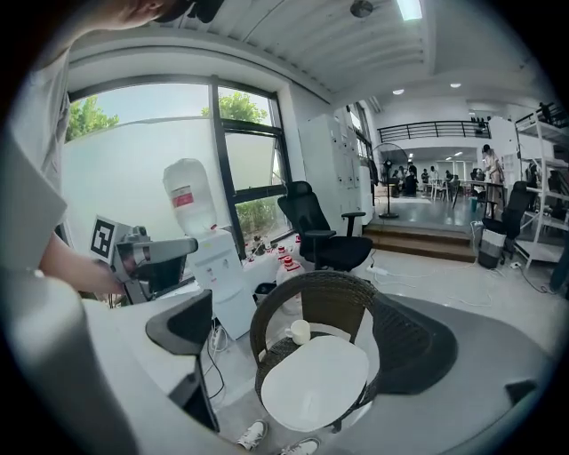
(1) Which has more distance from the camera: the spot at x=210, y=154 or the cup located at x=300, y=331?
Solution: The spot at x=210, y=154 sits farther back.
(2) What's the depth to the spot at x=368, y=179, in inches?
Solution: The depth is 83.9 in.
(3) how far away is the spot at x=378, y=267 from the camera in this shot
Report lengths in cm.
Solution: 143.6 cm.
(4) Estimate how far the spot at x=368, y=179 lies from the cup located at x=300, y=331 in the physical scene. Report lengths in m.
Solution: Looks like 2.554 m.
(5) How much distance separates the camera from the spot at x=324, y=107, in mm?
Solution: The depth is 1916 mm.
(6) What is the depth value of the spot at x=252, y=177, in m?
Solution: It's 1.585 m away.
